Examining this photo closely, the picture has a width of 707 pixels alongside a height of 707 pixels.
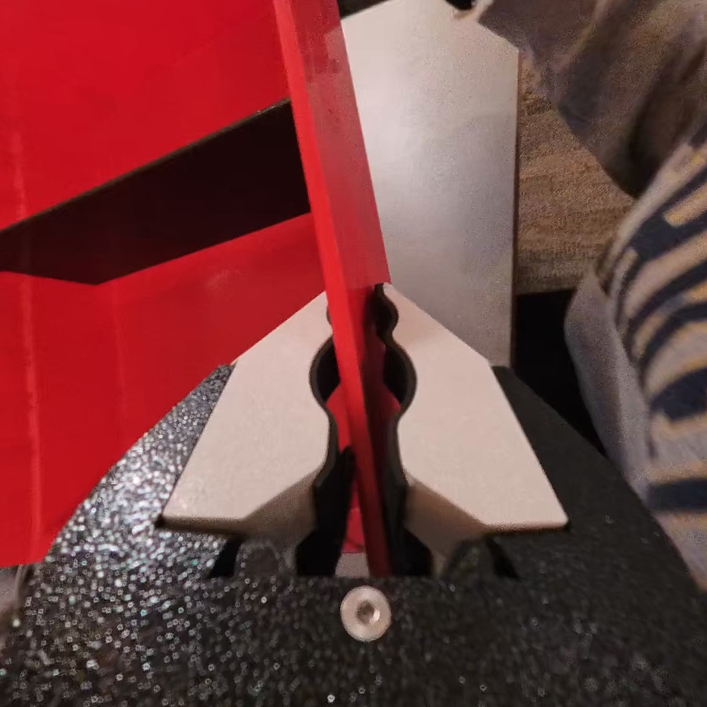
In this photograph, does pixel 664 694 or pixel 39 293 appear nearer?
pixel 664 694

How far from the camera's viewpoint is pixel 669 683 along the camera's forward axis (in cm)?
4.7

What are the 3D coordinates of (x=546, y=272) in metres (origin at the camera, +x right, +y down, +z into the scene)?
(0.512, -0.220, 1.067)

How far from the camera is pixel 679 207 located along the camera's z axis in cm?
19.4

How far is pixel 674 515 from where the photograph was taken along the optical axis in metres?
0.18

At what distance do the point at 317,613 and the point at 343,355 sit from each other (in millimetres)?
59

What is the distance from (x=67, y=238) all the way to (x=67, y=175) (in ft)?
0.29

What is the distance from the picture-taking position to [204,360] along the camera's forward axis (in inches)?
9.23

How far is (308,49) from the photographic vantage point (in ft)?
0.37

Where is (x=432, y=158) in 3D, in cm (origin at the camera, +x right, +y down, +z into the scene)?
(8.3, -20.8, 41.8)

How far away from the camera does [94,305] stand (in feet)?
0.84

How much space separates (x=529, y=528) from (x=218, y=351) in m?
0.20

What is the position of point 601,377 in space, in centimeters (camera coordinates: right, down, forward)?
(17.5, 1.5, 28.8)

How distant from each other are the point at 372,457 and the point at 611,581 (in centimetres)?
5.5

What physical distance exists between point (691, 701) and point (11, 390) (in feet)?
0.89

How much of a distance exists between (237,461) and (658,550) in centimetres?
6.8

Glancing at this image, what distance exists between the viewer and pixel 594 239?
1026 mm

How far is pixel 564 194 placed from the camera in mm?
1099

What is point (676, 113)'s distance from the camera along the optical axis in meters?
0.27
